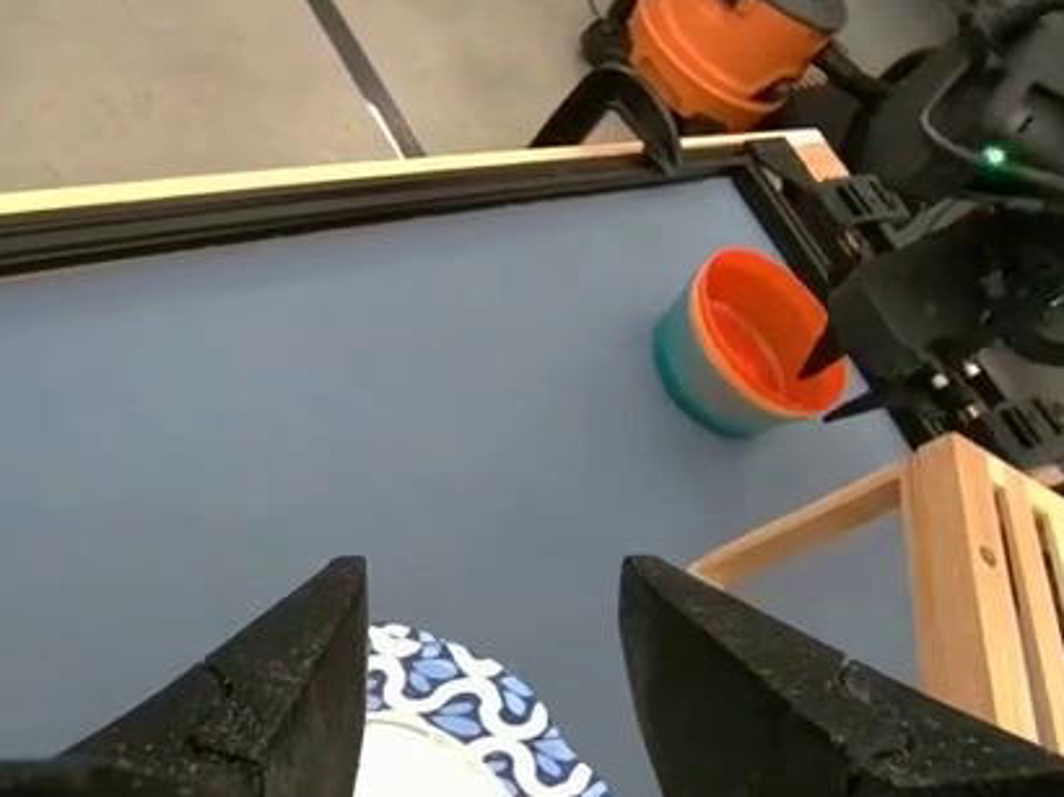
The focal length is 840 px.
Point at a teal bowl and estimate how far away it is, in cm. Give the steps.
Position in the image: (694, 385)
Edges: (684, 288), (814, 418)
Span in pixels = sqrt((814 - 684)**2 + (418 - 288)**2) = 184 px
Real span ~ 11.2 cm
Depth = focal length * real span / span in pixels = 840 * 11.2 / 184 = 51.1 cm
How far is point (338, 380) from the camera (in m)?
0.440
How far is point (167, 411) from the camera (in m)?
0.390
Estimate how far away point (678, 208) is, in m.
0.654
